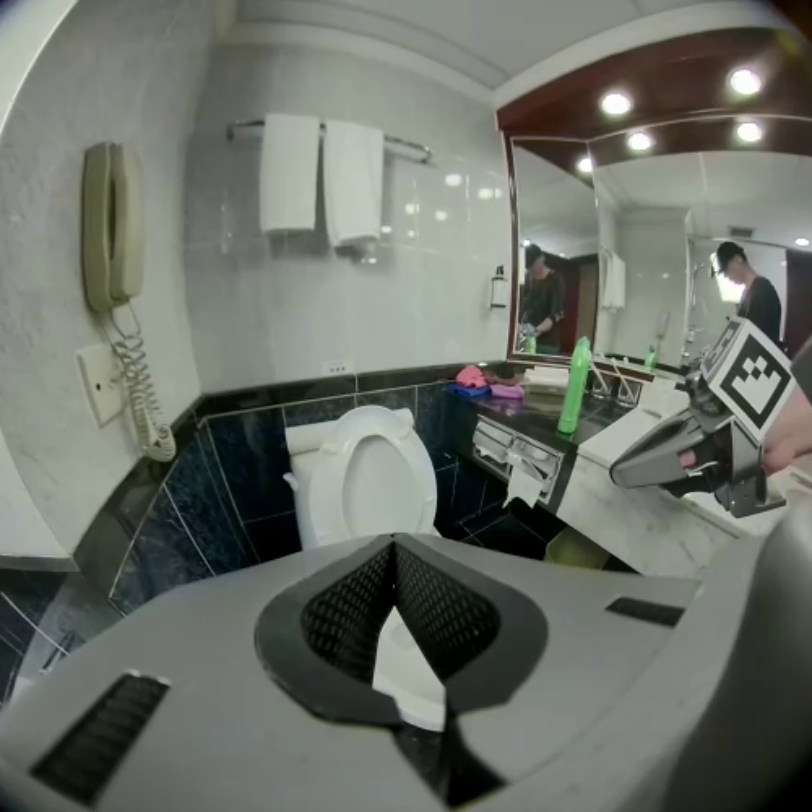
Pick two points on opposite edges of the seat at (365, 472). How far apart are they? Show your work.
Actual span ≈ 31.1 cm
Opposite edges: (312, 479), (430, 465)
Span in pixels = sqrt((430 - 312)^2 + (479 - 465)^2) = 119 px
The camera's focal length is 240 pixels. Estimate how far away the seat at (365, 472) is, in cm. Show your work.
Depth = focal length * actual span / span in pixels = 240 * 31.1 / 119 = 62.7 cm
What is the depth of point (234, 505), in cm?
72.0
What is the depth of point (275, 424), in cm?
70.2
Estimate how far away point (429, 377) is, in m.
0.88
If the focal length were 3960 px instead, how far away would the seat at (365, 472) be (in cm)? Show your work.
Depth = focal length * actual span / span in pixels = 3960 * 31.1 / 119 = 1034.9 cm
